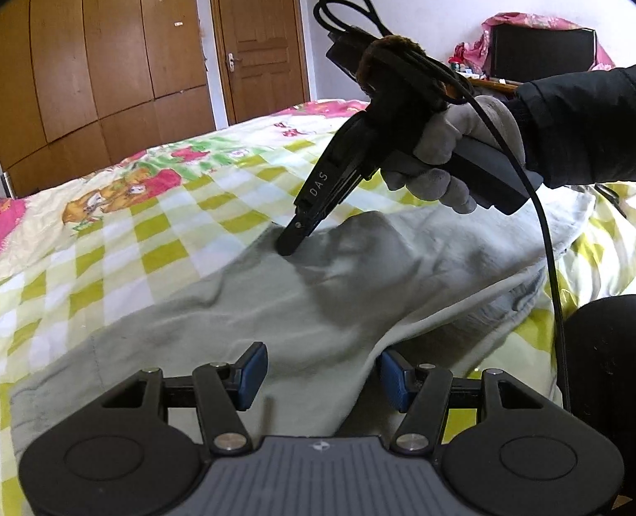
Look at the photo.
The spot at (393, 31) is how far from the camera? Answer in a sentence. That's 191.9 centimeters.
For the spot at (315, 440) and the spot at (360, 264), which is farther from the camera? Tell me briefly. The spot at (360, 264).
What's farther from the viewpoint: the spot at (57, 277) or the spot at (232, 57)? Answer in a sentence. My answer is the spot at (232, 57).
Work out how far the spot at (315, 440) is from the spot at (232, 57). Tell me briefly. approx 317.8 centimeters
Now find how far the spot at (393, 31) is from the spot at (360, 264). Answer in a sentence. That's roughly 249.7 centimeters.
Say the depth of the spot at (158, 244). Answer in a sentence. I'd say 37.0 centimeters.
